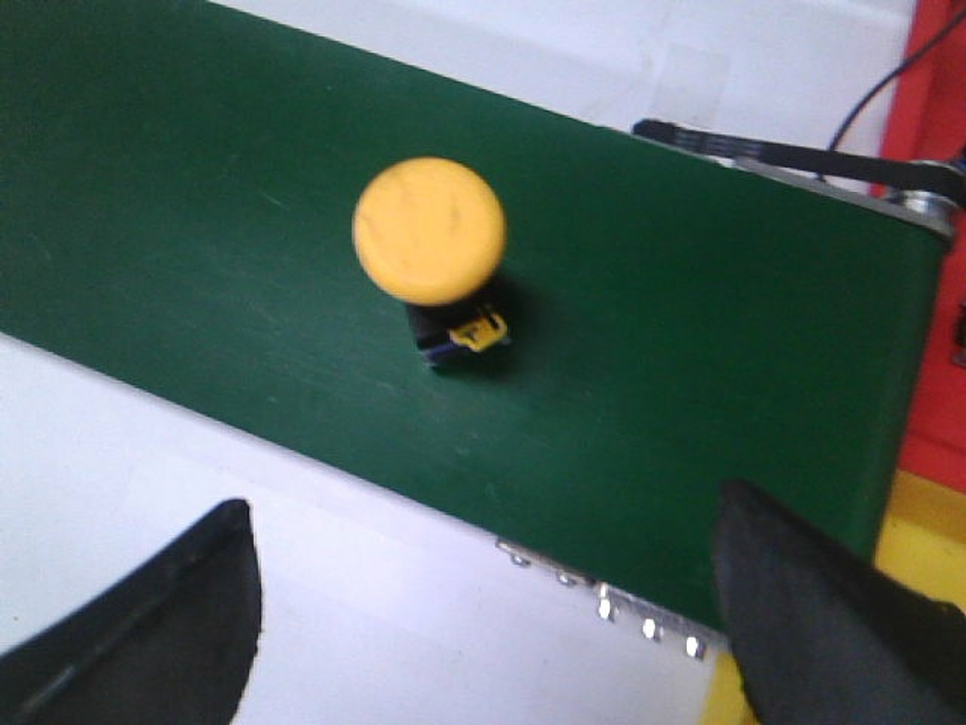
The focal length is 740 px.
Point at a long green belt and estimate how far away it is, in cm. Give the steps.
Pixel: (719, 323)
Opposite edges: (372, 479), (493, 95)
Size in pixels = √((493 - 372)² + (479 - 95)²) = 403 px
Physical size ≈ 14.5 cm
Depth = focal length × physical size / size in pixels = 740 × 14.5 / 403 = 26.6 cm
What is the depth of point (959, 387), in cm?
30.8
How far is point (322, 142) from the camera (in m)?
0.273
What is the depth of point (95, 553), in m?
0.308
